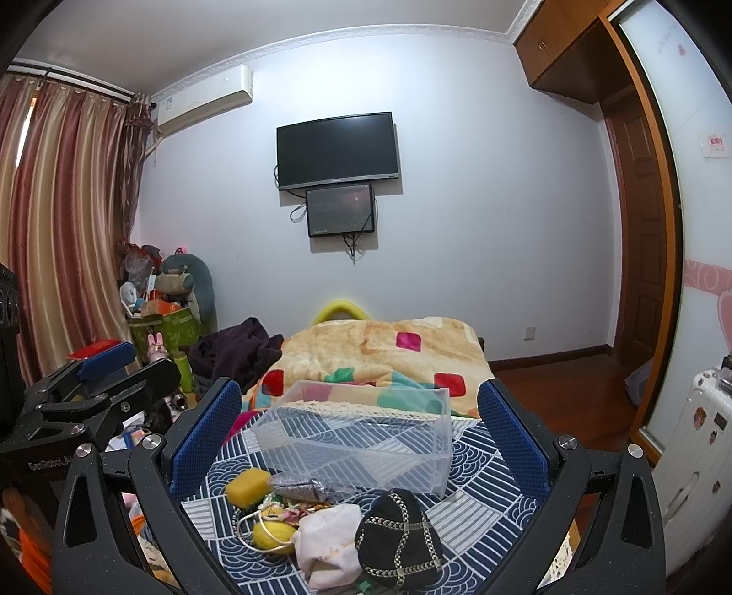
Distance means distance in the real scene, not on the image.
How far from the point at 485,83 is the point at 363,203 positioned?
1275mm

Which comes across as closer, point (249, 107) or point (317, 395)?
point (317, 395)

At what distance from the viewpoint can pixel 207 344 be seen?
1.02 m

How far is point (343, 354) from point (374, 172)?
1120mm

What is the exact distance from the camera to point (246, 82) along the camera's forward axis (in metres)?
1.41

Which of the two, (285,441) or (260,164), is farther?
(260,164)

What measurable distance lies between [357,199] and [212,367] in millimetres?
1167

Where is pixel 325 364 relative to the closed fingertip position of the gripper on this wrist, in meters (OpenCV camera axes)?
(-0.100, 0.149, 0.733)

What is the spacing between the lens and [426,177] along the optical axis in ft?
5.08

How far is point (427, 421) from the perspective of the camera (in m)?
0.45

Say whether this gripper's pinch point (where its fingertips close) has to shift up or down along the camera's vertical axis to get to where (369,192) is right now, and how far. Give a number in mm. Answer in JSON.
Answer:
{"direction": "up", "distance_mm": 674}

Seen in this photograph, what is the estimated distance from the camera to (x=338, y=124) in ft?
4.78

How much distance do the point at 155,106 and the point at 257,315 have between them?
214.1 centimetres

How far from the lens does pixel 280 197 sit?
1.66m

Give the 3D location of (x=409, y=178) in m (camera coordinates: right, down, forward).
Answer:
(0.316, -0.753, 1.561)

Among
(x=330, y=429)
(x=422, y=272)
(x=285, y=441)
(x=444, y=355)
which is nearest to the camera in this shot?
(x=285, y=441)

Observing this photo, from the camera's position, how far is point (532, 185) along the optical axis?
4.840ft

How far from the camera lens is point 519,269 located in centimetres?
160.8

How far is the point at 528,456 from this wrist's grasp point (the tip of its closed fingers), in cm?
8.2

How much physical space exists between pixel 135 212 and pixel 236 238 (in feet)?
3.45

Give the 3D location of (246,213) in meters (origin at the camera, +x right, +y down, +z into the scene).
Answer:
(-0.724, -0.598, 1.698)

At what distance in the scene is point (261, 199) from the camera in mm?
1670

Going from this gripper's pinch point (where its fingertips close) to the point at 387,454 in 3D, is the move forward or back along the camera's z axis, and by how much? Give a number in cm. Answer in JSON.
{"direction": "forward", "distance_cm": 15.0}

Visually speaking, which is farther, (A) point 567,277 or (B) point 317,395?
(A) point 567,277

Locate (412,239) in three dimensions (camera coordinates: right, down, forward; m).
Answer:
(0.331, -0.390, 1.641)

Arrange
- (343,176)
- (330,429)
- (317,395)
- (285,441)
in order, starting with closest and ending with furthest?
1. (285,441)
2. (330,429)
3. (317,395)
4. (343,176)

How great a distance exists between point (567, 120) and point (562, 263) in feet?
3.67
